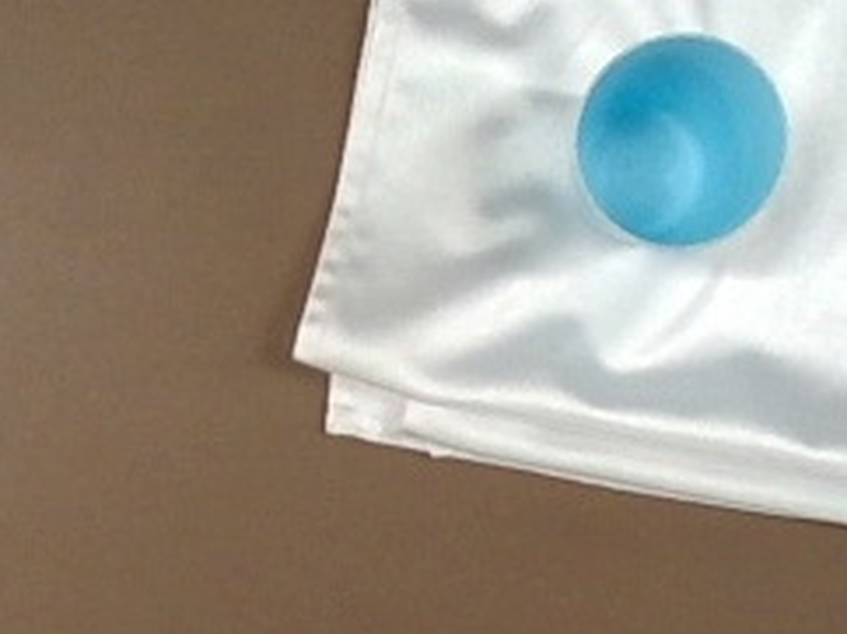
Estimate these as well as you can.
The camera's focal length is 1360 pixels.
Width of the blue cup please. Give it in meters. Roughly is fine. 0.07
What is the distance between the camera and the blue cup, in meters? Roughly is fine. 0.49
